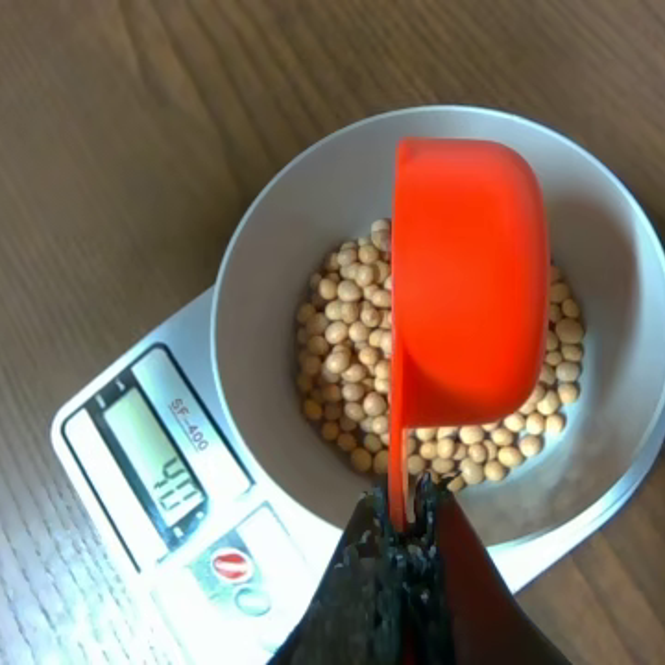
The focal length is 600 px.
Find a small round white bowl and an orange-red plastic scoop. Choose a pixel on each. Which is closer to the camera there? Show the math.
Small round white bowl: at (628, 250), depth ≈ 16.0 cm
Orange-red plastic scoop: at (464, 278), depth ≈ 10.0 cm
Depths: 10.0 < 16.0
Closer: orange-red plastic scoop
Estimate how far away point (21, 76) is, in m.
0.29
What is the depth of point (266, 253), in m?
0.17
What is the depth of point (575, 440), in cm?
17.5
